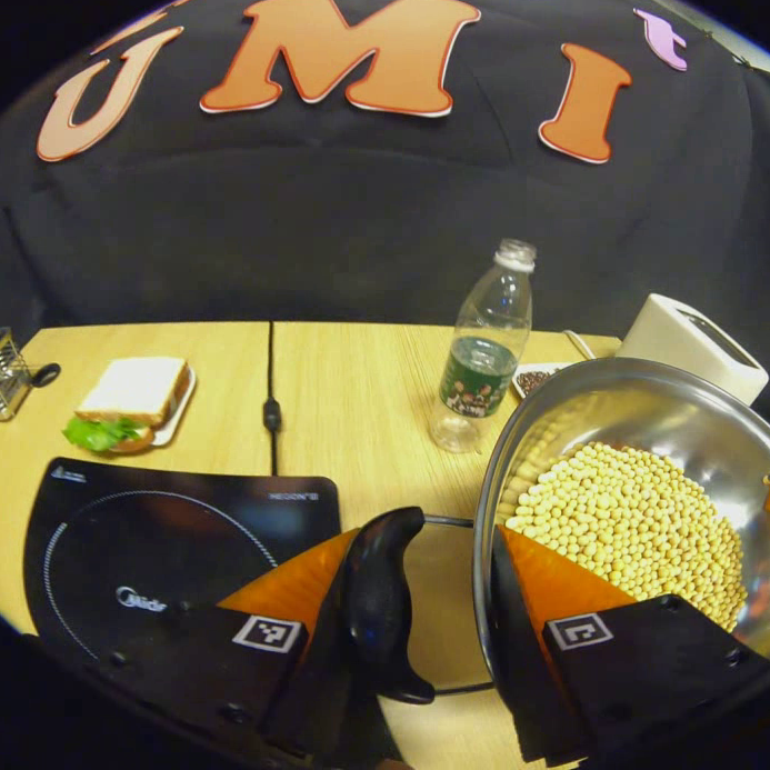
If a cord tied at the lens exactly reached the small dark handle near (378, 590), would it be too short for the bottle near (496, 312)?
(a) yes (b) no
a
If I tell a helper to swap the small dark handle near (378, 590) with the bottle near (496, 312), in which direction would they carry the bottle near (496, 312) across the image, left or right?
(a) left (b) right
a
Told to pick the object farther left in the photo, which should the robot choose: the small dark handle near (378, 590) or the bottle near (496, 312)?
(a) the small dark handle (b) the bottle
a
